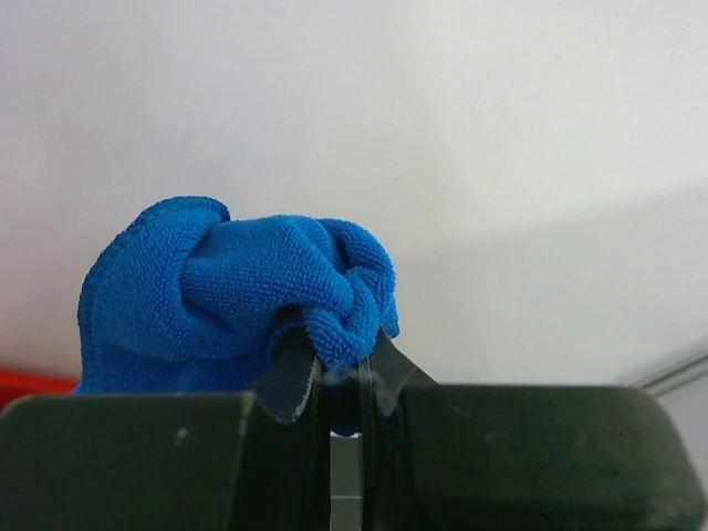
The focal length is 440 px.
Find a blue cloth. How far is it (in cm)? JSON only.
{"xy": [190, 299], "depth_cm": 10.9}
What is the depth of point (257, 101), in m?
0.264
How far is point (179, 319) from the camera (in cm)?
10.8
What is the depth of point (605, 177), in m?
0.358
